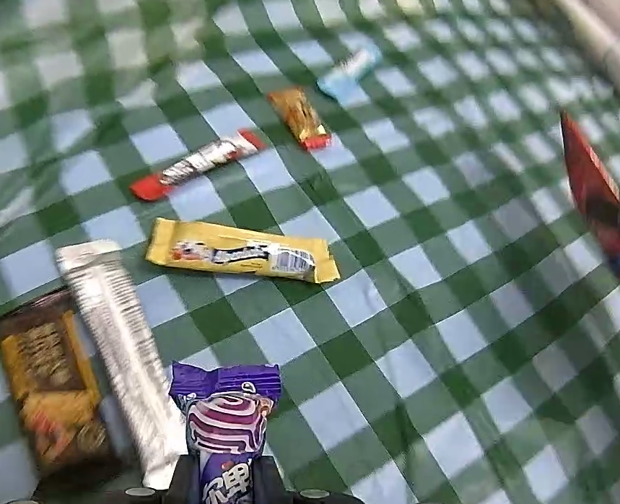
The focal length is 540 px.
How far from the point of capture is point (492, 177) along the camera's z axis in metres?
0.457

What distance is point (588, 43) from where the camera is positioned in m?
0.640

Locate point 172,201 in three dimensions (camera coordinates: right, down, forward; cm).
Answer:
(-9.3, -3.5, 35.8)

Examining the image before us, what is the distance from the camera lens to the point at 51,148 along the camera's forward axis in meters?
0.350

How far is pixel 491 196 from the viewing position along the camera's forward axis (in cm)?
44.3

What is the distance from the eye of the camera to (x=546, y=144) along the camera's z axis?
0.513 meters

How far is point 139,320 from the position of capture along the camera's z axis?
0.299 metres

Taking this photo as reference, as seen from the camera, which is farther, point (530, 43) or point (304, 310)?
point (530, 43)

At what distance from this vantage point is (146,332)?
297 mm

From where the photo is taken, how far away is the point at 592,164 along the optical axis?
373mm

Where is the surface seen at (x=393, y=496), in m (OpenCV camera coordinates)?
(0.052, 0.138, 0.284)

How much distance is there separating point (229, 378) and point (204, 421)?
1.7cm

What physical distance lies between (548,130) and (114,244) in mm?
449

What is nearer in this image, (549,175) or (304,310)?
(304,310)

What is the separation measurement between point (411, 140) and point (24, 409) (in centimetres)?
36.1

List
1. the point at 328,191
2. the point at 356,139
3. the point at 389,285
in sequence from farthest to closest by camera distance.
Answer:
the point at 356,139 → the point at 328,191 → the point at 389,285

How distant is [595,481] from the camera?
323 mm

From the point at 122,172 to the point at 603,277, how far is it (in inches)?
16.01

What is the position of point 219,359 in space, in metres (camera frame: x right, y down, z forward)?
(-0.053, 0.063, 0.309)

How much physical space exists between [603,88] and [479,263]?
0.427m

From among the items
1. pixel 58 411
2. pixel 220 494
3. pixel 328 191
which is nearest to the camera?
pixel 220 494

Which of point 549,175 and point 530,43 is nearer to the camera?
point 549,175

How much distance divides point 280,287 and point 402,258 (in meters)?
0.094
